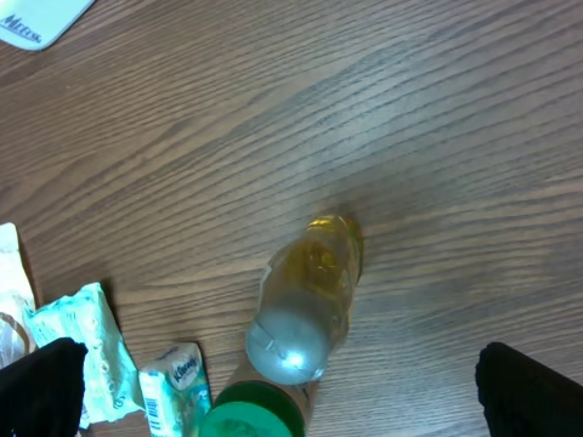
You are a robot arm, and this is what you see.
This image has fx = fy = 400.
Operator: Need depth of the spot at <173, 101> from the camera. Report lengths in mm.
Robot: 312
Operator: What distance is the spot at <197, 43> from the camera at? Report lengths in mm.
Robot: 302
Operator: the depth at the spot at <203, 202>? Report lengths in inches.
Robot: 12.5
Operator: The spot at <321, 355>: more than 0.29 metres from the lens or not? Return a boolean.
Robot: false
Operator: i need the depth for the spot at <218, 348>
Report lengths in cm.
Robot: 33.1
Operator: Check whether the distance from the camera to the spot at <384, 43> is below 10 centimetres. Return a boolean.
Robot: false
